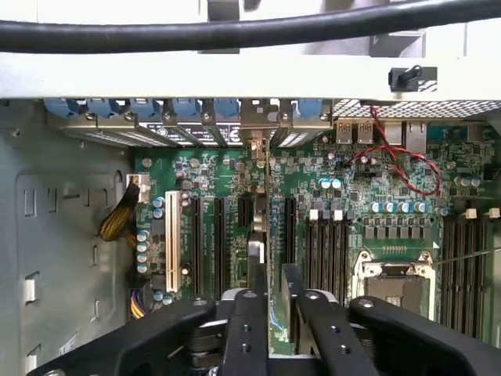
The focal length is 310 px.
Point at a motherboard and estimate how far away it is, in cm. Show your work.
Position in the image: (361, 235)
Opposite edges: (136, 257), (490, 228)
Size in the image = √((490 − 136)² + (257 − 228)²) = 355 px
Physical size ≈ 31.6 cm
Distance = focal length × physical size / size in the image = 310 × 31.6 / 355 = 27.6 cm
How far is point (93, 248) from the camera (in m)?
0.215
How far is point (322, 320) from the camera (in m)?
0.091
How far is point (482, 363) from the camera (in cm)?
7.1
